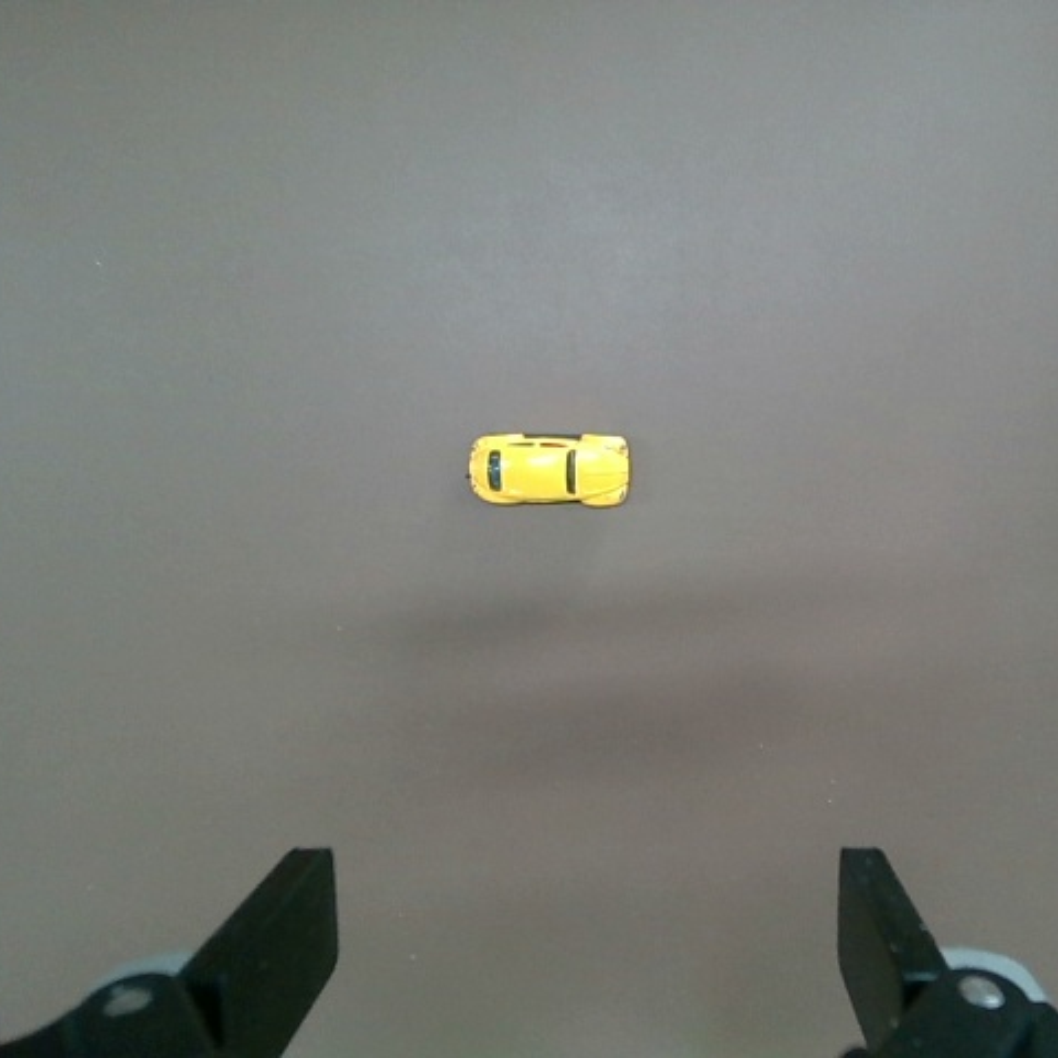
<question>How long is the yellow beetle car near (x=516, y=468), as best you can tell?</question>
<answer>10.3 centimetres</answer>
